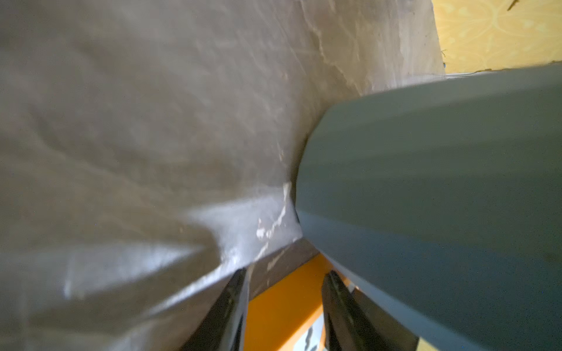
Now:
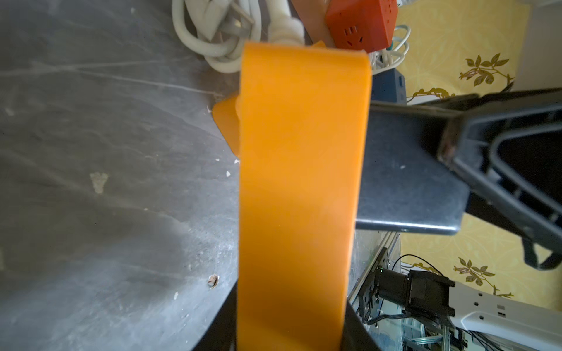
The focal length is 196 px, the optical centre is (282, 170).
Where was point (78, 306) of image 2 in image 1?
out of view
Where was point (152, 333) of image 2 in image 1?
out of view
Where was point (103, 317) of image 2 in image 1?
out of view
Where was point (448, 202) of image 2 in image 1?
moved
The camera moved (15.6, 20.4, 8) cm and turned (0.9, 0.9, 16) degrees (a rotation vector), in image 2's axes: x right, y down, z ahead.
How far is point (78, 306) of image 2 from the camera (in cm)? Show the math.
Same point in image 1: out of view, so can't triangulate
Depth ≈ 10.2 cm
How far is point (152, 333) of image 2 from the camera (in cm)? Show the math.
Same point in image 1: out of view, so can't triangulate
Depth ≈ 12.7 cm
